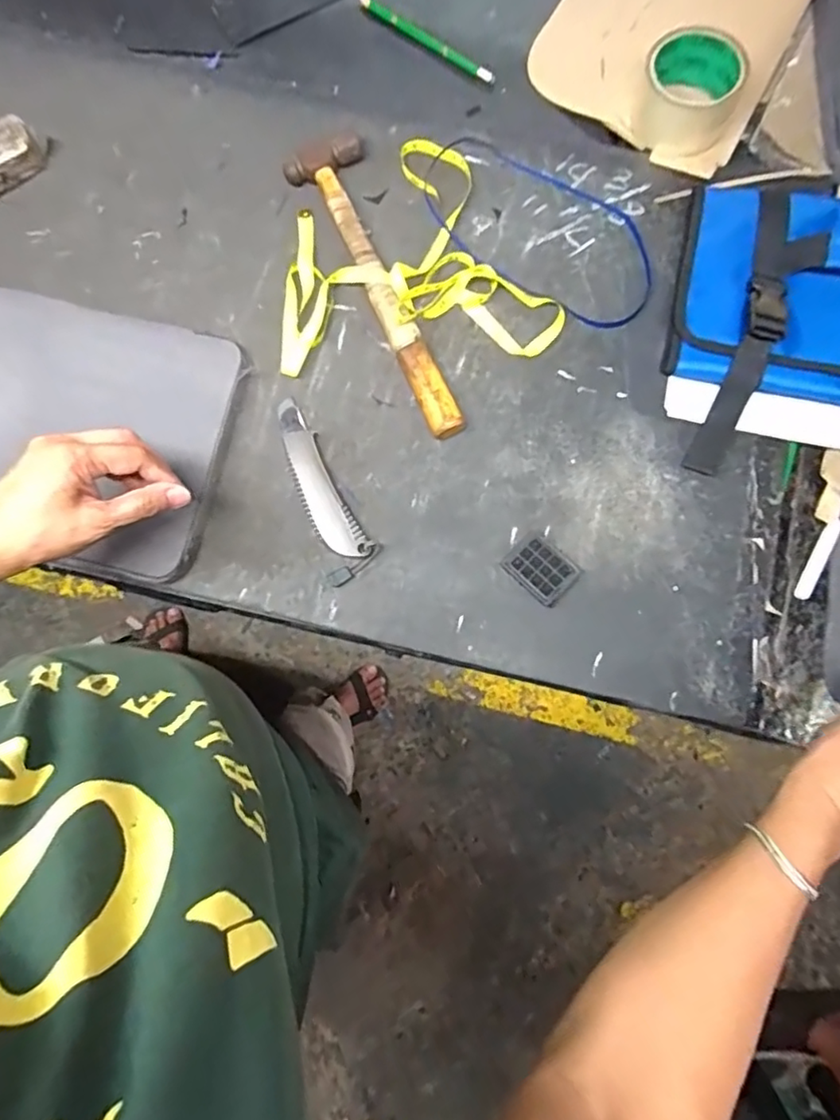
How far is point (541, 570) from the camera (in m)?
0.488
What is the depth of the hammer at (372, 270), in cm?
53.1
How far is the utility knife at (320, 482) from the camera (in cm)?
50.4
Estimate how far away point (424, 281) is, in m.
0.520
